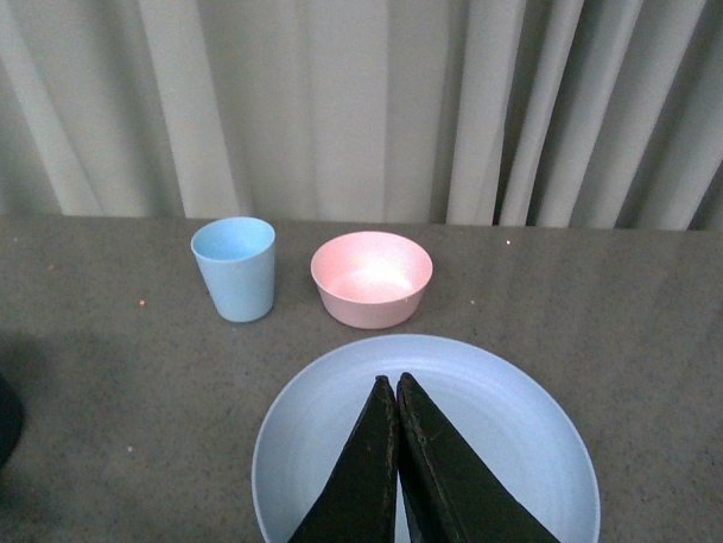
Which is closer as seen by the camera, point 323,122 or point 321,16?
point 321,16

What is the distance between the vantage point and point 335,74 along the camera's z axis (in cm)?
51.1

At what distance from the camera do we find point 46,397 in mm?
387

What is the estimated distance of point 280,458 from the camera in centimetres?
32.5

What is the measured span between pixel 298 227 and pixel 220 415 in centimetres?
30.6

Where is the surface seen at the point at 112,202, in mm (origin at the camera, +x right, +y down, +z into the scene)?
(-337, -93, 633)

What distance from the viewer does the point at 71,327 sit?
1.507ft

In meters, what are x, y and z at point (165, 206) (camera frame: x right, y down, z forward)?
(-0.276, -0.092, 0.663)

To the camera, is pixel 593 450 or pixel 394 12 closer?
pixel 593 450

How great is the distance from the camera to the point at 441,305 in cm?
49.0

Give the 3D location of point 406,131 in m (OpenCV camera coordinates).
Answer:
(0.053, -0.164, 0.559)

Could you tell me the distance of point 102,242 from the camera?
1.930ft

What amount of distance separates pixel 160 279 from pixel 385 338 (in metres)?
0.279

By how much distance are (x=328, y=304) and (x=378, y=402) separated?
36.9 cm

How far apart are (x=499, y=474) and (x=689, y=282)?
1.209ft

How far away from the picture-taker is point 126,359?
42.4 centimetres

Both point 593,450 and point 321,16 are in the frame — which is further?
point 321,16

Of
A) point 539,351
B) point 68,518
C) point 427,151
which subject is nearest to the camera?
point 68,518

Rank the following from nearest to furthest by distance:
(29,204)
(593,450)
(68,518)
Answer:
(68,518) < (593,450) < (29,204)

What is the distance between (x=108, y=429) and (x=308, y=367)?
163mm

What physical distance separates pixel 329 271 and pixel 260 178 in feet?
0.651

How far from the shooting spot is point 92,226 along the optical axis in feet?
2.040

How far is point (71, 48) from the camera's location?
0.508 m
